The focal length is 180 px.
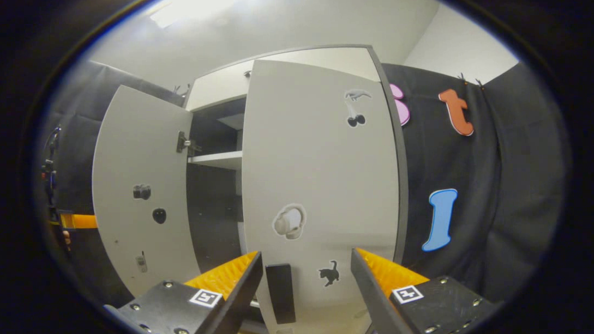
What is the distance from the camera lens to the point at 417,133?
561 mm

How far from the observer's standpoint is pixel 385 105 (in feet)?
0.96

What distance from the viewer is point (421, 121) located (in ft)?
1.83

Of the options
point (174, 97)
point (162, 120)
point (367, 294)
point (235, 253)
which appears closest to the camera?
point (367, 294)

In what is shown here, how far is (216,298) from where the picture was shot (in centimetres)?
5.8

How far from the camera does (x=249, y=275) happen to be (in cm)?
10.0

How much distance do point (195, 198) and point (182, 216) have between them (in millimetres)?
80

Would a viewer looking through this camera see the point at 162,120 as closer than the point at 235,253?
Yes

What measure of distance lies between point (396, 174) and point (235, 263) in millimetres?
291

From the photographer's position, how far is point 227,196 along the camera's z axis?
23.68 inches

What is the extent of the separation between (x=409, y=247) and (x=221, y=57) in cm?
255.4

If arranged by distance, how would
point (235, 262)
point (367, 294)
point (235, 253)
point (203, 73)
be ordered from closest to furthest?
point (367, 294)
point (235, 262)
point (203, 73)
point (235, 253)

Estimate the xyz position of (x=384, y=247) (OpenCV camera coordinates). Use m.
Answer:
(0.157, 0.160, 0.254)

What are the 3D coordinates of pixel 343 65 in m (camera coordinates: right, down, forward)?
(0.104, -0.275, 0.337)

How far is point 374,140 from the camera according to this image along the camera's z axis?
0.27m

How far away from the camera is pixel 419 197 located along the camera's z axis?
542 millimetres

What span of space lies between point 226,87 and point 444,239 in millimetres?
1013

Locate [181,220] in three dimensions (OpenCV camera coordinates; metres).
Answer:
(-0.298, 0.147, 0.360)

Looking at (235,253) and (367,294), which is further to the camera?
(235,253)

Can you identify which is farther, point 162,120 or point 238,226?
point 238,226

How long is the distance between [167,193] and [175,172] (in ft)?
0.20

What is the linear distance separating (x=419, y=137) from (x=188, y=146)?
0.79 m

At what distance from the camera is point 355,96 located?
0.27 metres
